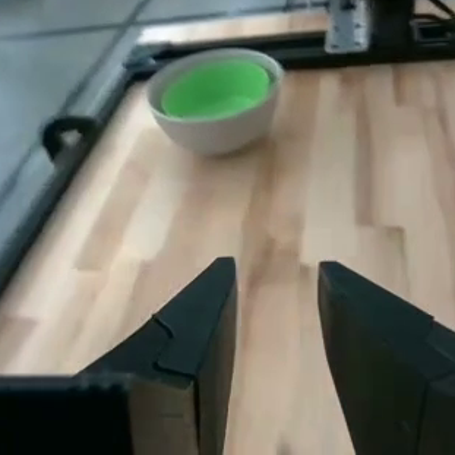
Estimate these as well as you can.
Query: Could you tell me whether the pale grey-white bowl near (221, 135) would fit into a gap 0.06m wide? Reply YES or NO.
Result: NO.
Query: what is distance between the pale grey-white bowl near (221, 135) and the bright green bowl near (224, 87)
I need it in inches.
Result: 4.4in.
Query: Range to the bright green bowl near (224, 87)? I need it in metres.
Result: 0.568m.
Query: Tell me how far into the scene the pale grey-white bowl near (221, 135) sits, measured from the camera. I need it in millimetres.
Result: 480mm.
